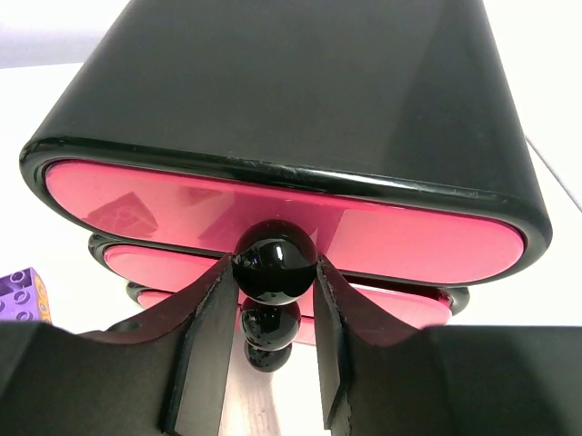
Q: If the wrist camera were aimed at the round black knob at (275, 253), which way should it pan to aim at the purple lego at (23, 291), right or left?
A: left
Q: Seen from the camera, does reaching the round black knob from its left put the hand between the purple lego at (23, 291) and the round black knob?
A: yes
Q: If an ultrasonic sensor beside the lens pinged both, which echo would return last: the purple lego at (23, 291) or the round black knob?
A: the purple lego
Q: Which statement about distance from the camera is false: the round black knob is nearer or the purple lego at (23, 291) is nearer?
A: the purple lego is nearer
